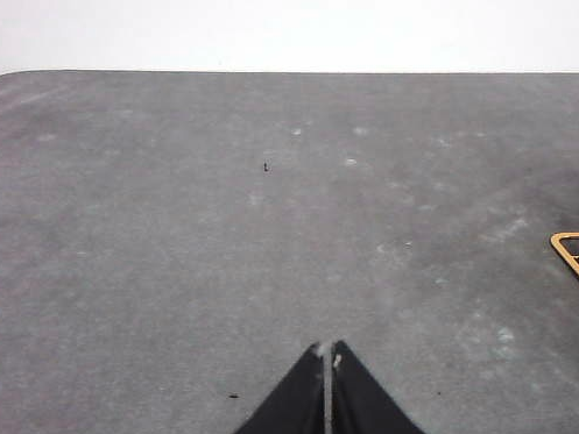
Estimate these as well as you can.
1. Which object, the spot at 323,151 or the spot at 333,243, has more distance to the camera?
spot at 323,151
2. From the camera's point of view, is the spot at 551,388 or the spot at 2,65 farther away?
spot at 2,65
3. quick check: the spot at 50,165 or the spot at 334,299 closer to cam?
spot at 334,299
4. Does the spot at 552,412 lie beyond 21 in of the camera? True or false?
false
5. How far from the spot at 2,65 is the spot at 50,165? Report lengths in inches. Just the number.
13
